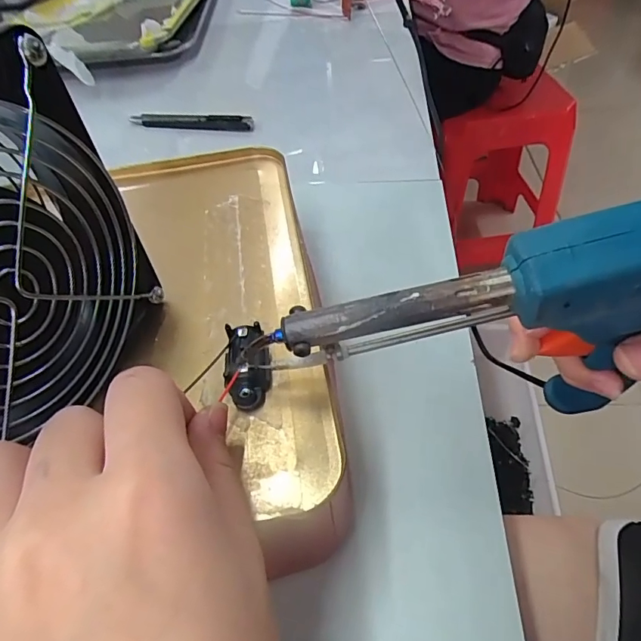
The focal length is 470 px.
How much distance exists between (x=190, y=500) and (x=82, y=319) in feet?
0.334

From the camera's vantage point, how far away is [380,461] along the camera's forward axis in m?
0.230

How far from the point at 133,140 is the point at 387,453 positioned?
421 millimetres

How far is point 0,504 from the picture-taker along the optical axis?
112mm

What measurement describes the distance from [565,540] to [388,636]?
238 mm

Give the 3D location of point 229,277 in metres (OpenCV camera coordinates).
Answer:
(-0.046, -0.021, 0.234)

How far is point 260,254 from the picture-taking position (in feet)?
0.798

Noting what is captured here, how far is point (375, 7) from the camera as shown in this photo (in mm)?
632

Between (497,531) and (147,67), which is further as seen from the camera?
(147,67)

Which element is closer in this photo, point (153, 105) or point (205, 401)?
point (205, 401)

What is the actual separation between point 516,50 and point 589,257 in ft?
3.311

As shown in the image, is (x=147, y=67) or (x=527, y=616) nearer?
(x=527, y=616)

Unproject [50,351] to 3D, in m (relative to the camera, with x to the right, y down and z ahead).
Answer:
(-0.096, 0.011, 0.166)

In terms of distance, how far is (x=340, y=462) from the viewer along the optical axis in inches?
6.51

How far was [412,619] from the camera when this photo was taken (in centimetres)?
18.9

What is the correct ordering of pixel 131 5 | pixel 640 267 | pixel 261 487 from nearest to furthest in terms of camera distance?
pixel 640 267
pixel 261 487
pixel 131 5

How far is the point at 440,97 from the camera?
100.5 centimetres

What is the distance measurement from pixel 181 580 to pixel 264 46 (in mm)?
645

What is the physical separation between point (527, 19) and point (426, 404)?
3.232 feet

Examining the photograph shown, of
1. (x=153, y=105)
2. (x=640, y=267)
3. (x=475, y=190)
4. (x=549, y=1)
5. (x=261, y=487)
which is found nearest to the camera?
(x=640, y=267)

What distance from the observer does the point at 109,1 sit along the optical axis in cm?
69.3

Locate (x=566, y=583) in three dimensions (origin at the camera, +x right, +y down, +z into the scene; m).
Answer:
(0.173, 0.184, 0.328)

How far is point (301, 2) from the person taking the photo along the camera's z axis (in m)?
0.649
